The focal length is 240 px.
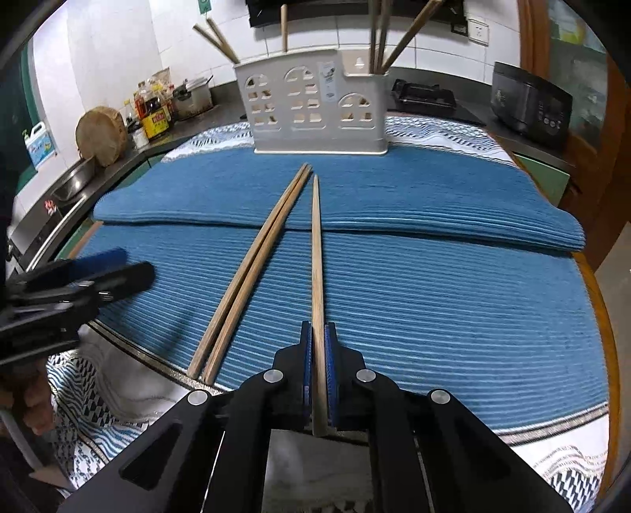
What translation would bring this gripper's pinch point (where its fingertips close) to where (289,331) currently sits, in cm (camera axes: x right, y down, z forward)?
(-1.7, 0.2, 1.8)

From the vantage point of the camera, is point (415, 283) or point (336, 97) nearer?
point (415, 283)

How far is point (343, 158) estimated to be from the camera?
0.913ft

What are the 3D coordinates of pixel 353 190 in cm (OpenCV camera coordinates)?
(3.8, -7.7, 22.6)

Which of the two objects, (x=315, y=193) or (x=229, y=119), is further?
(x=229, y=119)

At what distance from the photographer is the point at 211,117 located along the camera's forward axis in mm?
763

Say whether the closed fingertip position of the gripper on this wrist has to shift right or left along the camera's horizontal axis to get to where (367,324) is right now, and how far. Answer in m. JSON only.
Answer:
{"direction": "right", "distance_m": 0.031}

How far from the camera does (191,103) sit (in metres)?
0.817

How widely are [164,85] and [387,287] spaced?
4.897ft

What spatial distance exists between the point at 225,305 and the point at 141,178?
1.322 feet

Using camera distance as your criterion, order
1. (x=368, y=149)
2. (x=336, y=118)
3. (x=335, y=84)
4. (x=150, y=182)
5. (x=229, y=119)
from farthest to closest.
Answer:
1. (x=229, y=119)
2. (x=150, y=182)
3. (x=368, y=149)
4. (x=336, y=118)
5. (x=335, y=84)

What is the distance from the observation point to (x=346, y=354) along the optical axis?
9.1 cm

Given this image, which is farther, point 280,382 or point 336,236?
point 336,236

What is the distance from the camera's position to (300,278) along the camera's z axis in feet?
0.566

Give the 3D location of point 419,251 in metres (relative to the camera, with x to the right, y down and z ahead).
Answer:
(0.080, -0.013, 0.175)

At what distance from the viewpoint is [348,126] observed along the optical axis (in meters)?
0.256

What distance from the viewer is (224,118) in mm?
705

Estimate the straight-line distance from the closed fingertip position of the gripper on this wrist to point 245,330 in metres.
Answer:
0.051

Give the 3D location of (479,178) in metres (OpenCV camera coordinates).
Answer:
(0.197, -0.108, 0.227)

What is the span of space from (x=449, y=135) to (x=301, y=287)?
1.202 feet

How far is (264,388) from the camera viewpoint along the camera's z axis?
0.229 feet

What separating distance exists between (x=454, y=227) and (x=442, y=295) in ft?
0.210

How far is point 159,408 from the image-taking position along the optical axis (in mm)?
116

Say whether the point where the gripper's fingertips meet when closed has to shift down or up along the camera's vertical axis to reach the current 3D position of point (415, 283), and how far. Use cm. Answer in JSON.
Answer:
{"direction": "up", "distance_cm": 2.6}

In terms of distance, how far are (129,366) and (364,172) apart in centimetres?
29.2

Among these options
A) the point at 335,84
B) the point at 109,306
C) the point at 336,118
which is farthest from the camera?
the point at 336,118

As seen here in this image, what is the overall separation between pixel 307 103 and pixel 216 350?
27.7 cm
